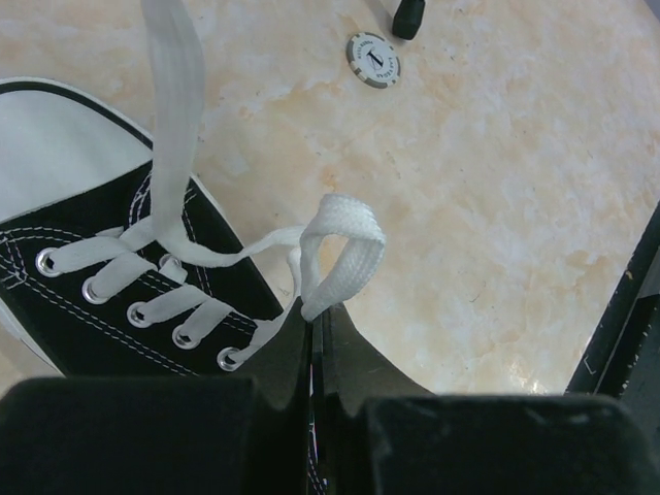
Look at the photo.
Operator: Question for the scene: gripper goes 5 cm ahead in its facing direction — is the sneaker at pixel column 92, row 234 still beyond it?
Robot: no
Operator: Left/right offset of the sneaker at pixel column 92, row 234 with respect to the end effector?
Robot: left by 7.9 cm
